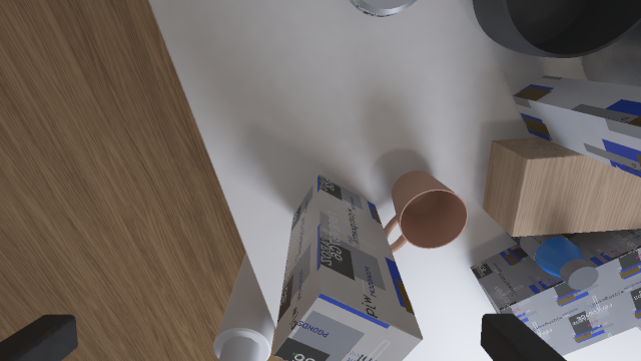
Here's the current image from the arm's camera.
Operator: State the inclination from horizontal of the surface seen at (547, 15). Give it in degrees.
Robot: 0°.
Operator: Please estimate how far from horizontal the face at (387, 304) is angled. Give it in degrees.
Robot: 90°.
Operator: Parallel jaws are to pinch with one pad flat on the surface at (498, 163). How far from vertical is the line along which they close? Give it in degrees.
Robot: 90°.
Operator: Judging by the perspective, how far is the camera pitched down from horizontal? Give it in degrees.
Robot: 67°.
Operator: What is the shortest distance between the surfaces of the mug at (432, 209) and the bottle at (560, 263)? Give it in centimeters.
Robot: 9.9 cm.
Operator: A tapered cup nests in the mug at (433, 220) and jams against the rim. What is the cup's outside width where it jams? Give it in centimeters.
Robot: 7.1 cm.
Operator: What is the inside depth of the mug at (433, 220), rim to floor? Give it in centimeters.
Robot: 6.6 cm.
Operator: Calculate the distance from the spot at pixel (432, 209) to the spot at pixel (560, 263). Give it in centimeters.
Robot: 14.3 cm.
